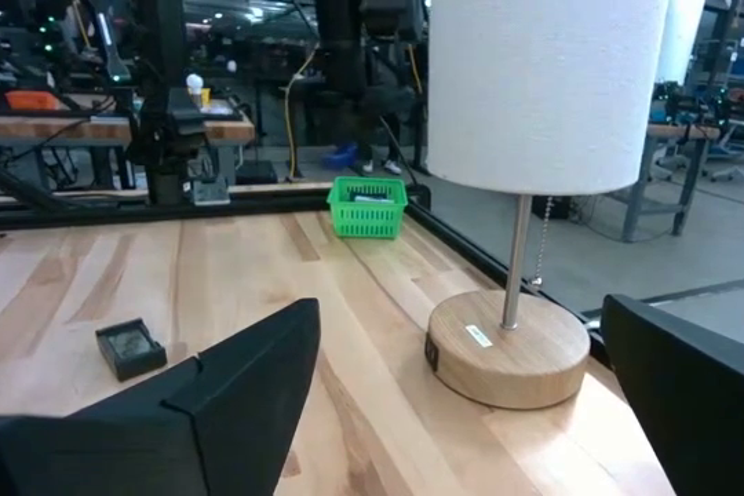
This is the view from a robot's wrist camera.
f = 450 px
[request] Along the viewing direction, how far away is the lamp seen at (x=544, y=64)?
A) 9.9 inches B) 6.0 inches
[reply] A
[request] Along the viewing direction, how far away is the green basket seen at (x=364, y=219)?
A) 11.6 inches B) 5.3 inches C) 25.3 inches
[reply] C
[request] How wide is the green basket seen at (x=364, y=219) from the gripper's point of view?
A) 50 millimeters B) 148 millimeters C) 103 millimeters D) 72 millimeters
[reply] C
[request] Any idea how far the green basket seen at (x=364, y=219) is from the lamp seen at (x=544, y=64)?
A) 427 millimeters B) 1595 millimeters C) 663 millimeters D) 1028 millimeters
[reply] A
